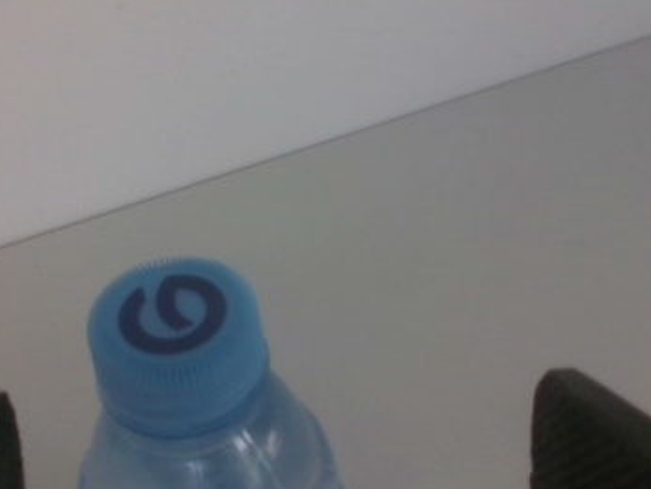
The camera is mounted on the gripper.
Prompt: For this image, determine the depth of the spot at (502, 376).
Response: Approximately 13.4in.

Prompt: Tell me the distance from the viewpoint to the spot at (133, 187).
Response: Somewhere near 17.2in.

Prompt: Kindly provide the distance between the spot at (310, 230) and the spot at (194, 195).
Response: I'd say 2.7in.

Prompt: Is the spot at (401, 83) at less than 35in from the camera? True or false?
Response: True.

Prompt: how far away is the spot at (401, 83) from the spot at (222, 219)
Response: They're about 5.2in apart.

